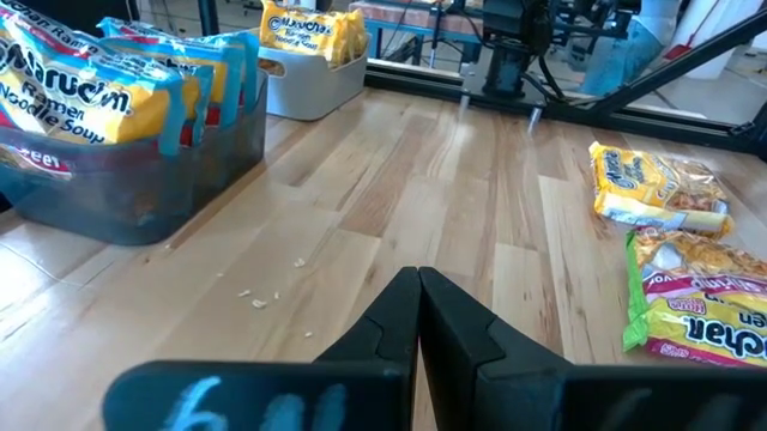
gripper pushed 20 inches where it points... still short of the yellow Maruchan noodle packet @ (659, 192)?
nope
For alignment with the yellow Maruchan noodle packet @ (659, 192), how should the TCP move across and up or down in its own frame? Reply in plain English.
Shift 9.4 inches right and 1.6 inches down.
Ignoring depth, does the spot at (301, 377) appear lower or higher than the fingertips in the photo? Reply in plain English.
The spot at (301, 377) is lower in the photo.
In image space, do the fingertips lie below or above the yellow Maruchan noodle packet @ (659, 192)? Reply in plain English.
In the picture, the fingertips are below the yellow Maruchan noodle packet @ (659, 192).
